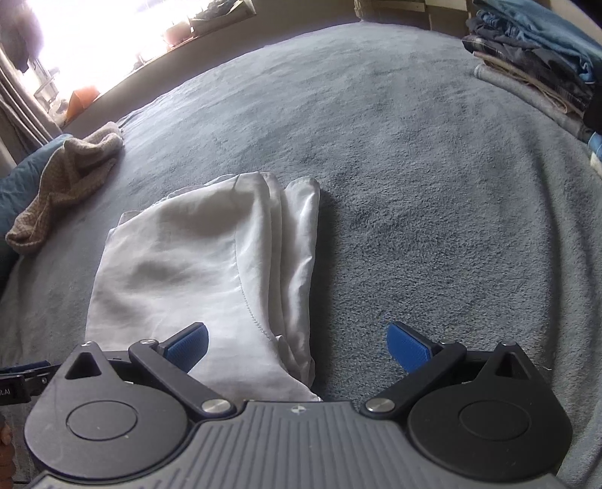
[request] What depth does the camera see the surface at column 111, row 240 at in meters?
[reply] 0.267
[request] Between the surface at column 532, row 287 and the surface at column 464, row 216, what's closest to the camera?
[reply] surface at column 532, row 287
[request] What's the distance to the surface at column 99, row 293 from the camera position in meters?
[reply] 0.223
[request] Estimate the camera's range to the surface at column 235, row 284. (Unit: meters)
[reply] 0.194
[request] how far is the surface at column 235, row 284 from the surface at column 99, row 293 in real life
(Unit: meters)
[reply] 0.155
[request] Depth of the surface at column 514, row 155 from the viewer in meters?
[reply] 0.197
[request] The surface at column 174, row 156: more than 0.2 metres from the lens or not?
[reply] Yep.
